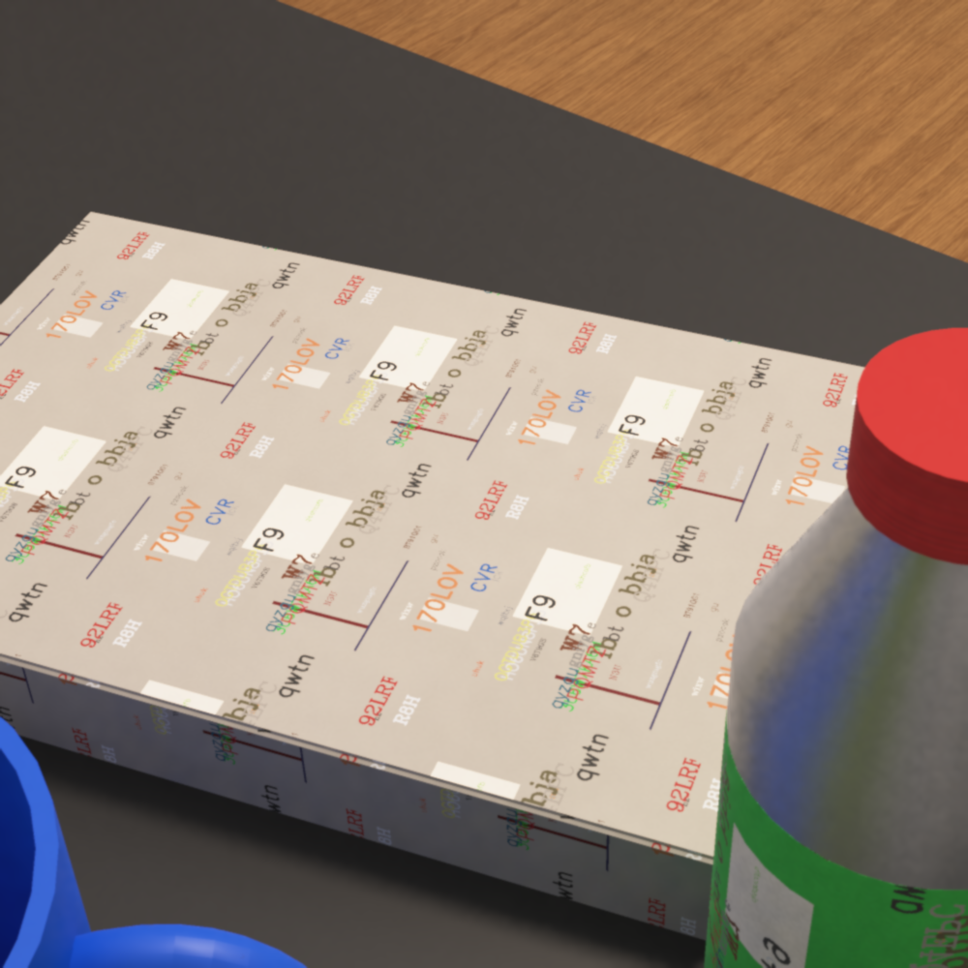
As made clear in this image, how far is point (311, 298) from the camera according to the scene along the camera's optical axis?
0.455 metres

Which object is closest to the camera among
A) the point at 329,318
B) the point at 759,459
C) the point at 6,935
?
the point at 6,935

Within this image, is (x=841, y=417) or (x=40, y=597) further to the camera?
(x=841, y=417)

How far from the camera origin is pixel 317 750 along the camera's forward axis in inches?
13.69

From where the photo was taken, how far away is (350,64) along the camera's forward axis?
0.592 metres

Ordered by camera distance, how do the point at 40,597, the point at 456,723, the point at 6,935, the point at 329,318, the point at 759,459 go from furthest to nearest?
1. the point at 329,318
2. the point at 759,459
3. the point at 40,597
4. the point at 456,723
5. the point at 6,935

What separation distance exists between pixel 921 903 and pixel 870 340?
25.3cm

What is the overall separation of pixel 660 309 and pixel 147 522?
6.33 inches

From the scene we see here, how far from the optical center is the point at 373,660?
0.363m

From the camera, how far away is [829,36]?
253.8cm

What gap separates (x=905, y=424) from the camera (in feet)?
0.718

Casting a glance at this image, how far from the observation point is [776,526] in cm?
38.9

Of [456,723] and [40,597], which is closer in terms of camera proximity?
[456,723]

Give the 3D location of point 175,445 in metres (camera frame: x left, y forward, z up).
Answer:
(0.070, 0.415, 0.009)

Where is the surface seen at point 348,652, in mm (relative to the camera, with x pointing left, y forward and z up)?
(27, 365, -34)

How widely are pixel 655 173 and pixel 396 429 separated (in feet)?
0.528

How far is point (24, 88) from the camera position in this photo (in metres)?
0.587

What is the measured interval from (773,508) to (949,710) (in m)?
0.167

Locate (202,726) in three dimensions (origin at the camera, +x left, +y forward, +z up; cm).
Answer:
(5.5, 35.6, -4.7)

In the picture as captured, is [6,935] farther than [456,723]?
No

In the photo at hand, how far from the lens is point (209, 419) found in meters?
0.421

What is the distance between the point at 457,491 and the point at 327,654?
2.13 inches

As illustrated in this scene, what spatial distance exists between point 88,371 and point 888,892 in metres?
0.256
